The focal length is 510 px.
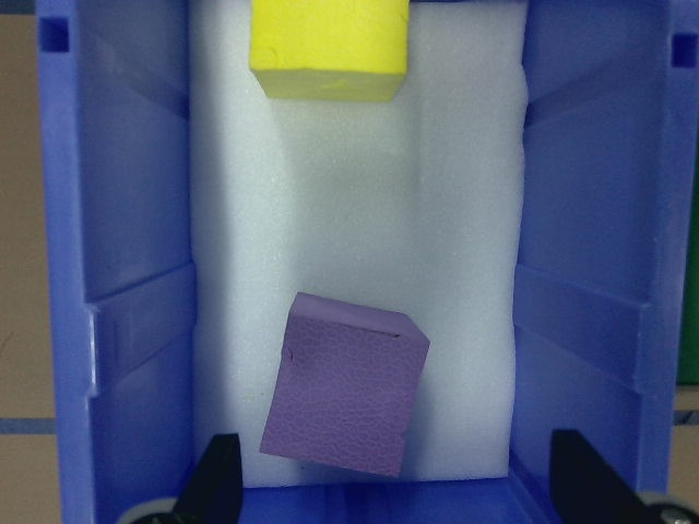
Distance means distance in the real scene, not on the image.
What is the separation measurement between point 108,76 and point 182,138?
0.074m

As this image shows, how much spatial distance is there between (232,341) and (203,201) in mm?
74

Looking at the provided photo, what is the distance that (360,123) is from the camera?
25.8cm

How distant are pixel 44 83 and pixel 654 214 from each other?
0.644 feet

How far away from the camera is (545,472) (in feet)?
0.795

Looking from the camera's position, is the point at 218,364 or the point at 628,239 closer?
the point at 628,239

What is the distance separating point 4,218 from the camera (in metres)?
0.287

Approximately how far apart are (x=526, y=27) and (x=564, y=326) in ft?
0.495

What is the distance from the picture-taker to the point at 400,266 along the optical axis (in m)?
0.266

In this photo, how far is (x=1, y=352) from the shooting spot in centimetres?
29.5

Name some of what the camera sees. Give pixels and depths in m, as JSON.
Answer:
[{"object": "yellow block", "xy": [326, 43], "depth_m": 0.198}, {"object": "purple block", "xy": [347, 385], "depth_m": 0.213}]

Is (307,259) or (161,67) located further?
(307,259)

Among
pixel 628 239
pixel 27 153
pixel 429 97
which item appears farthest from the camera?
pixel 27 153

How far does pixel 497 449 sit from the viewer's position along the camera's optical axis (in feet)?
0.908

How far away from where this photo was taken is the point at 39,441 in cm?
30.2

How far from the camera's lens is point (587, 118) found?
0.672 ft

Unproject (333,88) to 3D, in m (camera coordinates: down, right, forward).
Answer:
(-0.079, -0.009, 0.230)

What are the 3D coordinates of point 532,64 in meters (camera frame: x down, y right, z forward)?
(-0.098, 0.088, 0.250)
